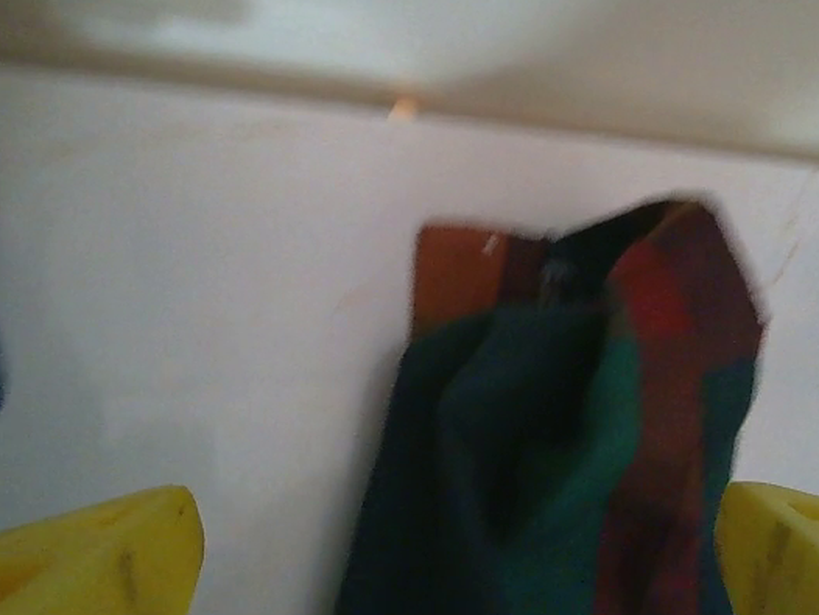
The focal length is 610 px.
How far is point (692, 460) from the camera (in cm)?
16.5
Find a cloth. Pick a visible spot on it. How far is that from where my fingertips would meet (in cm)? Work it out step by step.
Where the fingertips would meet: pixel (457, 516), depth ≈ 9.4 cm
Cloth: pixel (569, 405), depth ≈ 18.7 cm
Forward = object depth - fingertip depth = 18.7 - 9.4 = 9.3 cm
Right of the fingertips ≈ 3.5 cm
Down from the fingertips ≈ 0.1 cm
Distance = sqrt(forward^2 + right^2 + down^2) = sqrt(9.3^2 + 3.5^2 + 0.1^2) = 9.9 cm
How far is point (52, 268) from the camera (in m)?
0.16
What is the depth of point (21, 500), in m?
0.15
